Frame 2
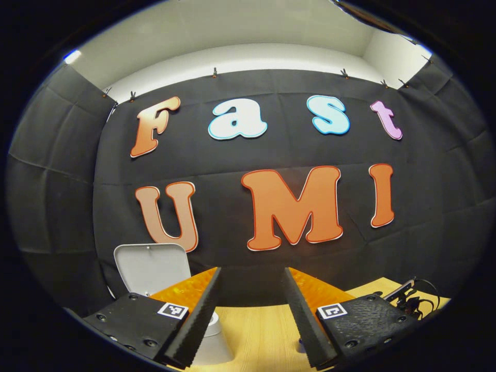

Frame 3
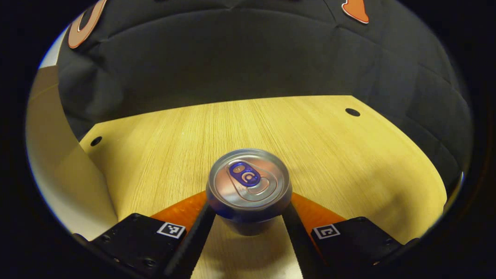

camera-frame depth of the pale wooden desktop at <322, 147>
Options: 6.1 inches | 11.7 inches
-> 11.7 inches
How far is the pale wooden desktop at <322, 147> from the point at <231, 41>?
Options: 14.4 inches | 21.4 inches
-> 14.4 inches
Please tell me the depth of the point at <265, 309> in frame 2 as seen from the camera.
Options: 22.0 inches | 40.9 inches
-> 22.0 inches
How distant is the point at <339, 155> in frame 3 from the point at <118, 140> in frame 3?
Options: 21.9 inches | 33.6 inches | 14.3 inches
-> 21.9 inches
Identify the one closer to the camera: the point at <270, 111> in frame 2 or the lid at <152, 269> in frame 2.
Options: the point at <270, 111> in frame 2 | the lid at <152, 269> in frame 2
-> the lid at <152, 269> in frame 2
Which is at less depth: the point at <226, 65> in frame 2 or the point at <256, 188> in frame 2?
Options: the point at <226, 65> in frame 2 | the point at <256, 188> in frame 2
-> the point at <256, 188> in frame 2
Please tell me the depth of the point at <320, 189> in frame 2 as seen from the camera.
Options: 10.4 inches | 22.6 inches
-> 22.6 inches
